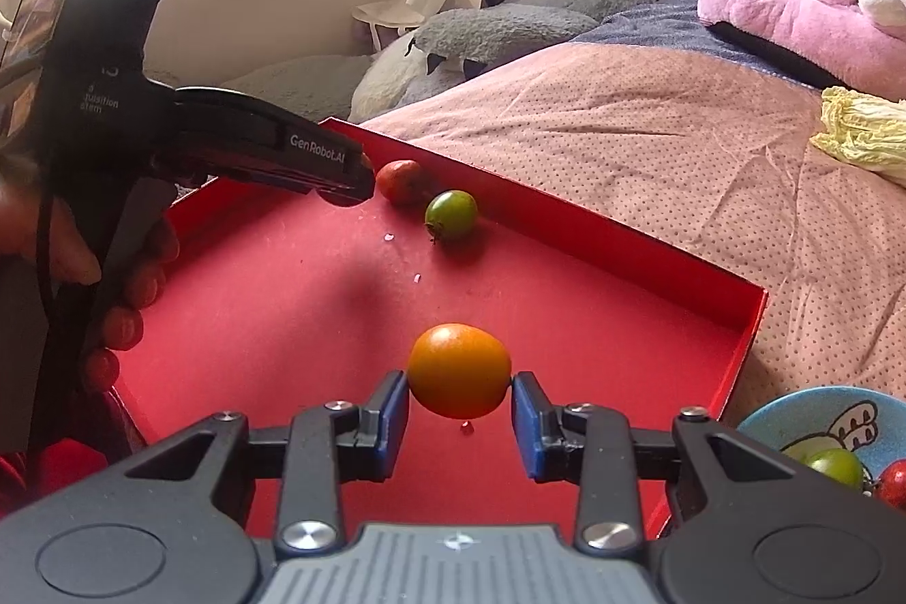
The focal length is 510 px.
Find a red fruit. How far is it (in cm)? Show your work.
Pixel: (402, 183)
Edge pixels: (401, 160), (406, 205)
Span in pixels = sqrt((406 - 401)**2 + (205 - 160)**2) = 45 px
True span ~ 3.0 cm
Distance from the camera = focal length * true span / span in pixels = 510 * 3.0 / 45 = 34.0 cm
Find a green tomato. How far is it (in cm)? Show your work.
Pixel: (452, 213)
Edge pixels: (425, 215), (477, 215)
Span in pixels = 477 - 425 = 52 px
True span ~ 3.1 cm
Distance from the camera = focal length * true span / span in pixels = 510 * 3.1 / 52 = 30.4 cm
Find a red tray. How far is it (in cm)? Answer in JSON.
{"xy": [292, 300], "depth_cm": 28.3}
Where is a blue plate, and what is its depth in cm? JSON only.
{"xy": [876, 426], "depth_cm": 17.9}
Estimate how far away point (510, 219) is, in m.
0.313
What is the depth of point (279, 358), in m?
0.252
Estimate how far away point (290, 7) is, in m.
1.113
